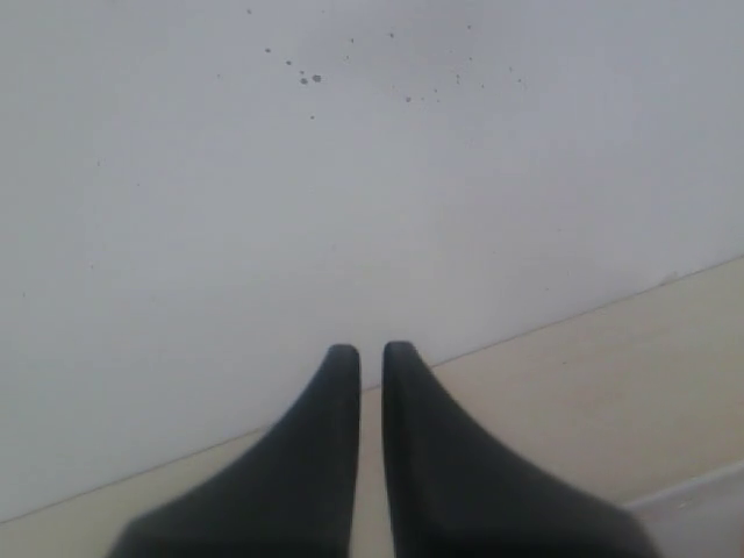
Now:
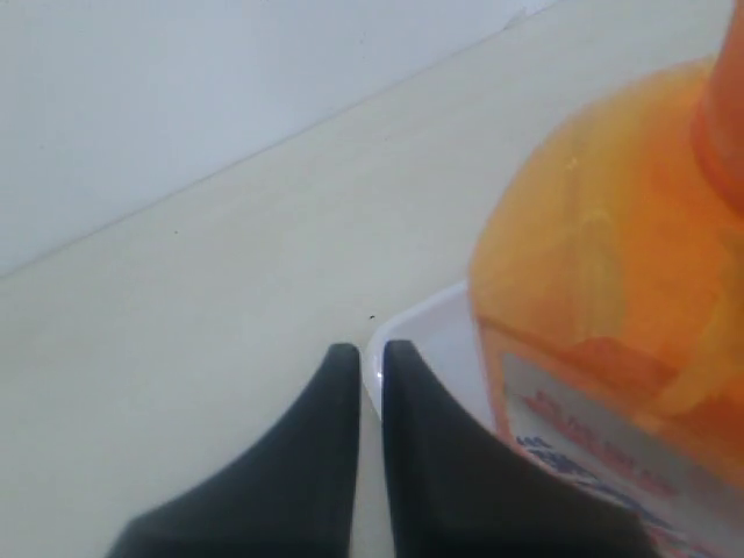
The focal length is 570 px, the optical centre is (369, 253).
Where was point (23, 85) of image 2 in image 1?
[322, 311]
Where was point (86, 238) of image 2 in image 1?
hidden
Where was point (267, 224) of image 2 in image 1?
hidden
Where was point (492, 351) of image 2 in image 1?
out of view
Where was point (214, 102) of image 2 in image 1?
[432, 327]
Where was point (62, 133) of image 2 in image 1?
[333, 340]
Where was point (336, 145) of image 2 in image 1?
[516, 366]
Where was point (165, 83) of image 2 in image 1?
[404, 313]
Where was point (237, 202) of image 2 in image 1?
hidden
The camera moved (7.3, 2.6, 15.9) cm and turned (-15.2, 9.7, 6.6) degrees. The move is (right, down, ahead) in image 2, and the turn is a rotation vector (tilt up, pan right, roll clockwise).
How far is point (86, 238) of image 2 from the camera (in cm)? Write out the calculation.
Same point in image 1: hidden, so can't triangulate
Depth ≈ 42.5 cm
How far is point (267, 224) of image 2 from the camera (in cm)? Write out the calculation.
Same point in image 1: hidden, so can't triangulate
Depth ≈ 39.2 cm
